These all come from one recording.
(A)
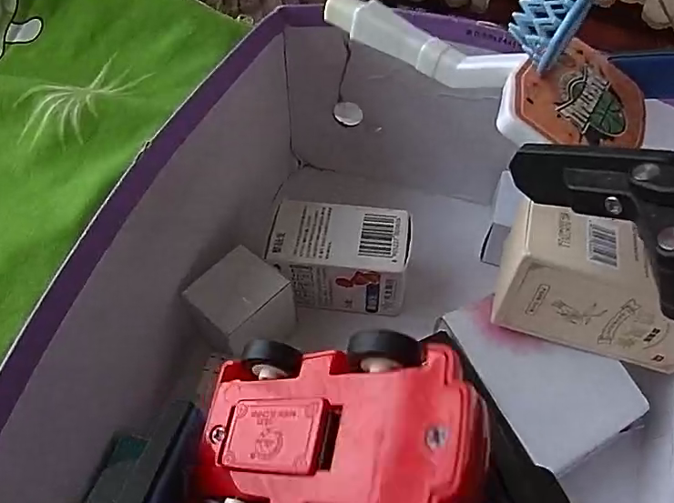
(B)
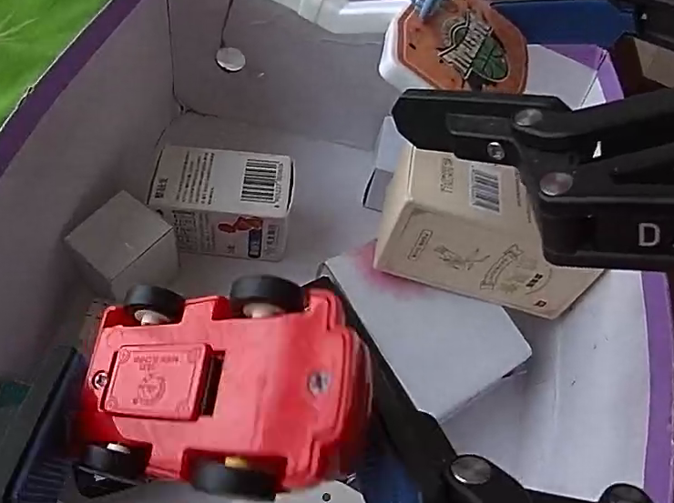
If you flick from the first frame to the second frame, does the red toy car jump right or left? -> Left
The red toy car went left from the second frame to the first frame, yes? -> No
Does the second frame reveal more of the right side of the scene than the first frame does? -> Yes
